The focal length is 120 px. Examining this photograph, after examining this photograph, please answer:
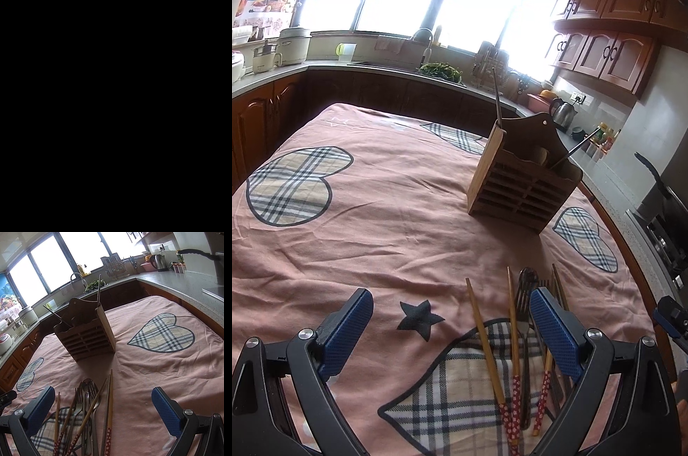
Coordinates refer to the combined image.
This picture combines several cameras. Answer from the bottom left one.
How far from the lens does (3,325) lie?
1290mm

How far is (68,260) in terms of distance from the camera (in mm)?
1635

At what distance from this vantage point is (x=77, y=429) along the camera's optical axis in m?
0.189

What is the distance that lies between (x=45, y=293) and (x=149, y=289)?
1989 millimetres

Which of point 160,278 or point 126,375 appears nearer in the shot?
point 126,375

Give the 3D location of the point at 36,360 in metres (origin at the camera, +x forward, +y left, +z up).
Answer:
(0.519, 0.383, -0.079)

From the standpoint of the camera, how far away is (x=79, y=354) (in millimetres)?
370

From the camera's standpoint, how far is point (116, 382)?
26.1 cm

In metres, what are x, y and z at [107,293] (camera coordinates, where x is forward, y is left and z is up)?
(1.325, 0.043, 0.607)

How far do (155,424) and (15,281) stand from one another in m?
3.044

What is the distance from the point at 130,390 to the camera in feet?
0.752

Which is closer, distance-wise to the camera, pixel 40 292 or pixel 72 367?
pixel 72 367

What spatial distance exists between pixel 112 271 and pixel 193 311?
1467 millimetres

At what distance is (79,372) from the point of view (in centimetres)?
33.1

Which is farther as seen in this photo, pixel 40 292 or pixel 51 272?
pixel 40 292

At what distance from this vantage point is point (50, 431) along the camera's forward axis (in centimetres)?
19.5

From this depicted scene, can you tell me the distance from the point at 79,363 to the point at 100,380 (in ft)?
0.393

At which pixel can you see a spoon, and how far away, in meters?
(89, 388), 0.264 meters
